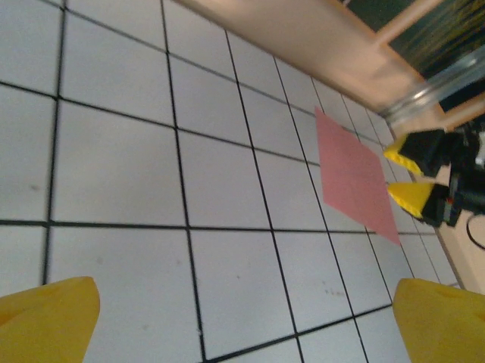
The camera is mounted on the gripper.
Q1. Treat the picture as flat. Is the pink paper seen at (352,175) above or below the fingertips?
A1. Above.

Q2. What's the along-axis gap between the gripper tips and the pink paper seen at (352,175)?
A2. 37.8 cm.

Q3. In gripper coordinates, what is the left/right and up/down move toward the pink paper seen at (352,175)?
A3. Right by 18.0 cm, down by 13.5 cm.

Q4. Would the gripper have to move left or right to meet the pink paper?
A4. Right.

